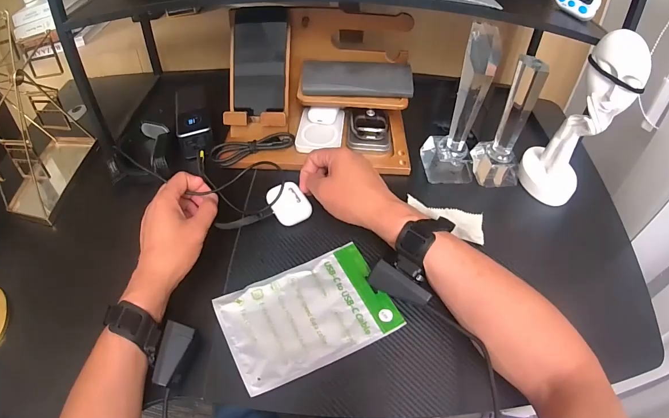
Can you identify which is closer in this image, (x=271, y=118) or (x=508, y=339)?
(x=508, y=339)

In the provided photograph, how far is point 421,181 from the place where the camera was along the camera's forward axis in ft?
1.583

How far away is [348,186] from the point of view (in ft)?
1.231

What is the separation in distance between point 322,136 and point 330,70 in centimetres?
9.6

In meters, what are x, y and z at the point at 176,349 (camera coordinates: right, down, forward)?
(-0.150, 0.135, 0.292)

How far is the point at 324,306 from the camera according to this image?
1.184ft

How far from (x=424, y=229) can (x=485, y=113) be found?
317 millimetres

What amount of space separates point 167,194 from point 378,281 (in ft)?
0.819

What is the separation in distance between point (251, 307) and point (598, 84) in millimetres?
483

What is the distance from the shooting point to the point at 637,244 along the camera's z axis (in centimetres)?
40.2

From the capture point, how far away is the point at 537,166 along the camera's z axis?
1.527ft

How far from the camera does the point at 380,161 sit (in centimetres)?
48.4

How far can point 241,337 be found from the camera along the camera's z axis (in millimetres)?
325

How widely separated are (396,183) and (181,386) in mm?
375

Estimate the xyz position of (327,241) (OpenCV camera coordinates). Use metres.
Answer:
(-0.008, 0.039, 0.413)

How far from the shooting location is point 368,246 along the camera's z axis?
407 mm

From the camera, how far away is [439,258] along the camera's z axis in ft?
1.066

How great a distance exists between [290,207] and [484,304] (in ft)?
0.807

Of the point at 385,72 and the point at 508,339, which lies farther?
the point at 385,72

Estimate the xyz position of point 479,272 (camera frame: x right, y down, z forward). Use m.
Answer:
(0.136, 0.061, 0.308)
